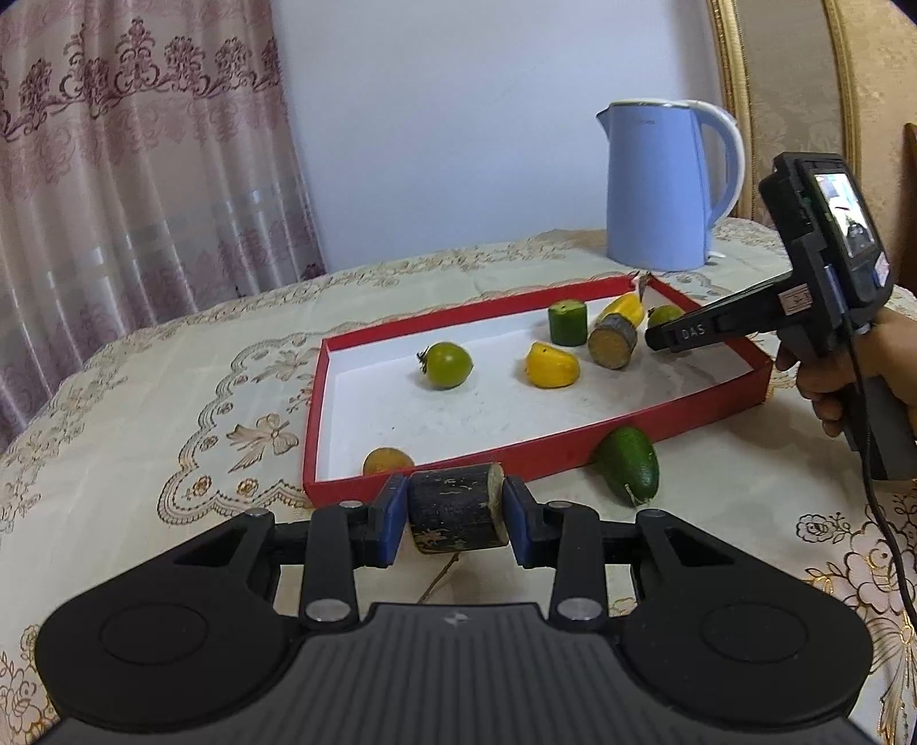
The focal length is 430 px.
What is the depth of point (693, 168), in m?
0.443
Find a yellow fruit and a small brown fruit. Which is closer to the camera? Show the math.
Yellow fruit: pixel (552, 364), depth: about 30.3 cm
Small brown fruit: pixel (388, 460), depth: about 23.0 cm
Comparison: 23.0 < 30.3
Closer to the camera: small brown fruit
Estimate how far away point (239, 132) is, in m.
0.983
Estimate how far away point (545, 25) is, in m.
0.876
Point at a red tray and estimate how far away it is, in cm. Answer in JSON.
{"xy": [516, 453], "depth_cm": 21.9}
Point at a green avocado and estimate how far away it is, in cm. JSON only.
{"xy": [628, 464], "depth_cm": 20.7}
